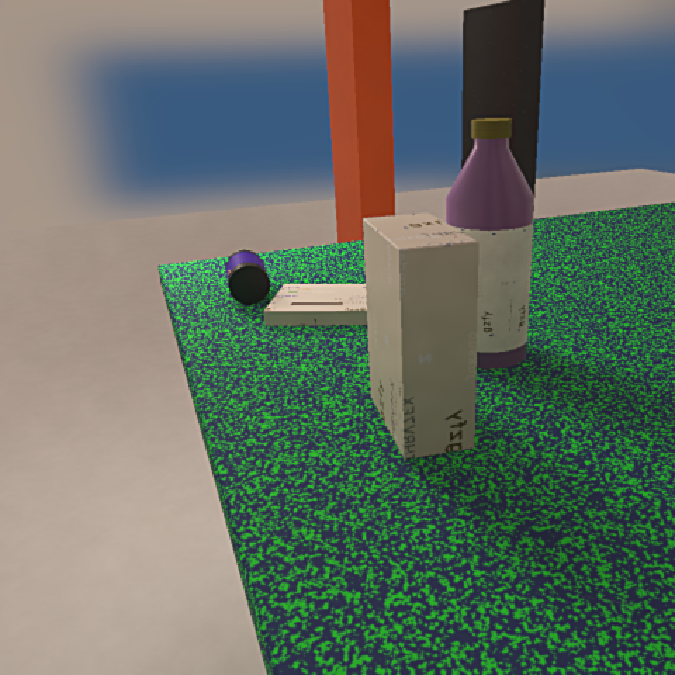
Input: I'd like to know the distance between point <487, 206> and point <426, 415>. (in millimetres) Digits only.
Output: 176
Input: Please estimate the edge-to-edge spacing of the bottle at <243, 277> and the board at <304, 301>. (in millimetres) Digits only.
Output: 11
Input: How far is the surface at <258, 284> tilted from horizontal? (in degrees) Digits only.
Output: 90
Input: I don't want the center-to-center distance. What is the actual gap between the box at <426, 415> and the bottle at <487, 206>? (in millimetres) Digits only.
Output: 51
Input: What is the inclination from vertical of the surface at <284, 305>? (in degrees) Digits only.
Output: 88
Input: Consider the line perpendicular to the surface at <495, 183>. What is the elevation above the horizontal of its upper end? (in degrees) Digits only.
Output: 30
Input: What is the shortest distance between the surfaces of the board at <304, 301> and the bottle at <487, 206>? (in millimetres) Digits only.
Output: 85
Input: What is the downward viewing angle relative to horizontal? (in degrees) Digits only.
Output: 22
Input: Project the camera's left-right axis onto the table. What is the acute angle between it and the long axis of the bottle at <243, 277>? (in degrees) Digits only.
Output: 79
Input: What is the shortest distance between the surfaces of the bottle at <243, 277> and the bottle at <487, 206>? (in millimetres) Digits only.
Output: 229
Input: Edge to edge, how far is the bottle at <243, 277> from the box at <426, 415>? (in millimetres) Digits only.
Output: 261
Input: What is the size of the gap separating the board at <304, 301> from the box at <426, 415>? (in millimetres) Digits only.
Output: 149
